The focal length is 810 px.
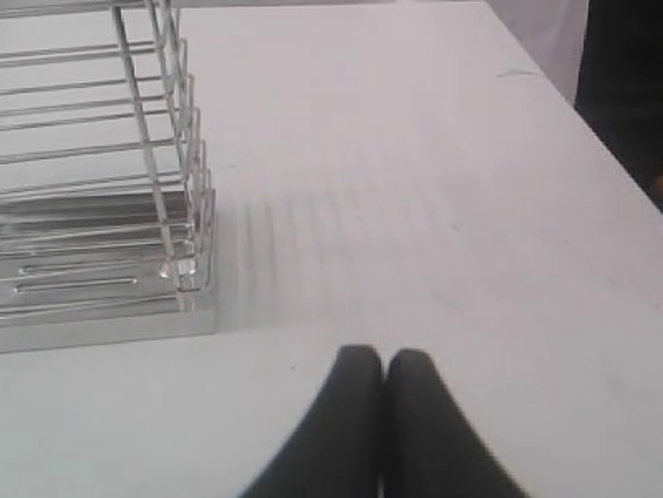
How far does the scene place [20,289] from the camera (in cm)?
39.9

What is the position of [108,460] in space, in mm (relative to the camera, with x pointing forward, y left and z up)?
(323, 83, -79)

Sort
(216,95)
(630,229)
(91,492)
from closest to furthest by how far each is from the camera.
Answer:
(91,492)
(630,229)
(216,95)

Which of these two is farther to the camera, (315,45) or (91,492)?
(315,45)

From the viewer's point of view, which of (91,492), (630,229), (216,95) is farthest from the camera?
(216,95)

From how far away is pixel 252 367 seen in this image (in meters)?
0.358

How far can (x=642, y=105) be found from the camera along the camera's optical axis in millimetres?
2095

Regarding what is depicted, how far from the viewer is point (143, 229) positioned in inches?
17.10

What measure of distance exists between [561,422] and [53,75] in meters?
0.436

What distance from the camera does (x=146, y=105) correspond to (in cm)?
55.7

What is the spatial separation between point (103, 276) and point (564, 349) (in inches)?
8.61

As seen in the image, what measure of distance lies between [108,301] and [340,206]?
13.3cm

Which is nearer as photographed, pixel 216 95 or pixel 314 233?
pixel 314 233

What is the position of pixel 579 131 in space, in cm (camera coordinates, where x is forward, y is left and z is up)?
(51.1, -15.9, 7.5)

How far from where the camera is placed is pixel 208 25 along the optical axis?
67.3cm

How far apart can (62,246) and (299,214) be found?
121 mm

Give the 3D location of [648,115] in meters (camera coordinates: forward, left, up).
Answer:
(2.093, -0.836, 0.350)

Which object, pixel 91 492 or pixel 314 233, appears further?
pixel 314 233

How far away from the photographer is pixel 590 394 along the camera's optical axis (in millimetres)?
337

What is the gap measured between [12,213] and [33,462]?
0.171 meters

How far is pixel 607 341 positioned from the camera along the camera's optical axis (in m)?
0.361

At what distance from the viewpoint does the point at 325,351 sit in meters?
0.364

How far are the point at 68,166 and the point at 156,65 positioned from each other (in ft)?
0.473
